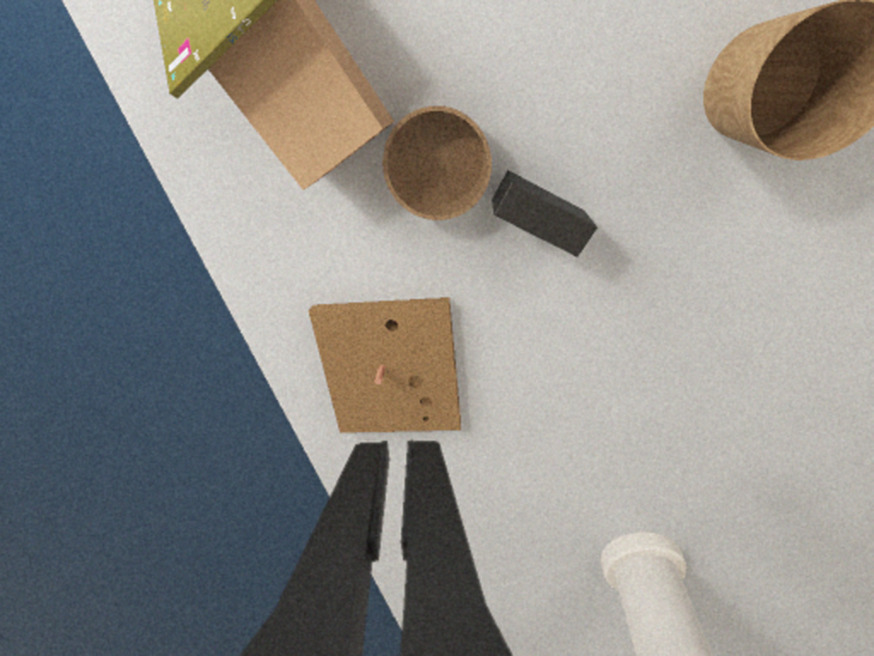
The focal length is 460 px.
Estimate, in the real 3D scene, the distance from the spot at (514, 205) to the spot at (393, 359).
17.9 centimetres.
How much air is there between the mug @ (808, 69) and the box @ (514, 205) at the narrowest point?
9.4 centimetres.
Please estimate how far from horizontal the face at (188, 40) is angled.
46 deg.
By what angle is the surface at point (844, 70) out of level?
87 deg.
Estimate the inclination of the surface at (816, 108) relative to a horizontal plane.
87 deg.
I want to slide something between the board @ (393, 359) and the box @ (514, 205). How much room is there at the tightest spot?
8.9 centimetres.
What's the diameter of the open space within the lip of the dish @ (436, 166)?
6.9 centimetres.
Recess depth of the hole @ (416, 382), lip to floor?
0.4 centimetres.
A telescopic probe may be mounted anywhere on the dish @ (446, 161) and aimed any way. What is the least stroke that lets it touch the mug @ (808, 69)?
14.2 centimetres.
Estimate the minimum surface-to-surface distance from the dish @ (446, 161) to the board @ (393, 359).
7.5 centimetres.
